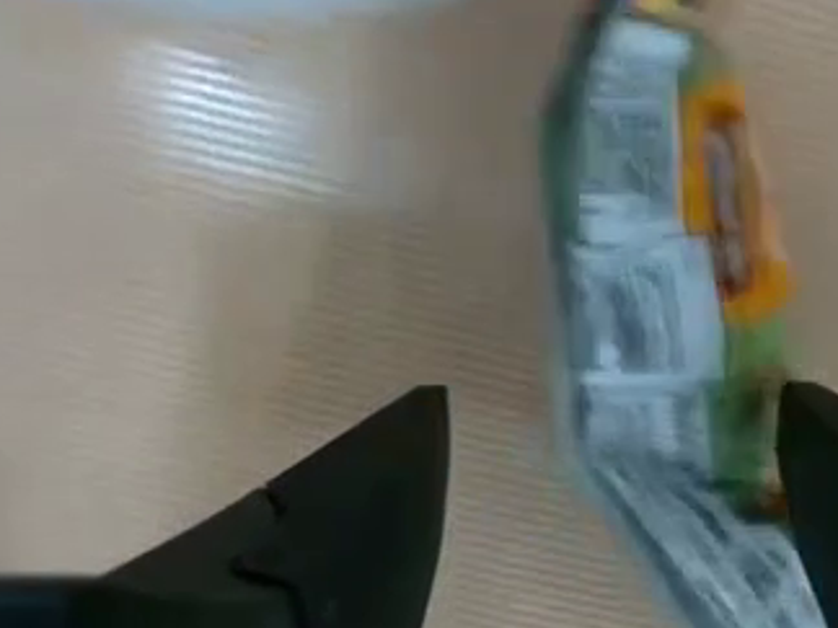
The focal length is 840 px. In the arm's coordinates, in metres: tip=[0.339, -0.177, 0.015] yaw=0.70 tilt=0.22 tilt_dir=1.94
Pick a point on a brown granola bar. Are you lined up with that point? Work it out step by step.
Brown granola bar: pixel (666, 324)
Going straight down, the gripper lands at: (622, 425)
Gap right in the image ≈ 0.005 m
Gap up in the image ≈ 0.014 m
Image right, in the arm's axes = (cos(yaw), sin(yaw)) = (cos(0.70), sin(0.70)) = (0.765, 0.644)
Image up, in the arm's axes = (-sin(yaw), cos(yaw)) = (-0.644, 0.765)
Move = gap right × image right + gap up × image up = 0.005 × (0.765, 0.644) + 0.014 × (-0.644, 0.765) = (-0.005, 0.014) m
Target = tip + move = (0.339, -0.177) + (-0.005, 0.014) = (0.334, -0.163) m
Distance to move = √((-0.005)² + 0.014²) = 0.015 m
Lined up (within 0.02 m)? 0.015 < 0.02, so yes
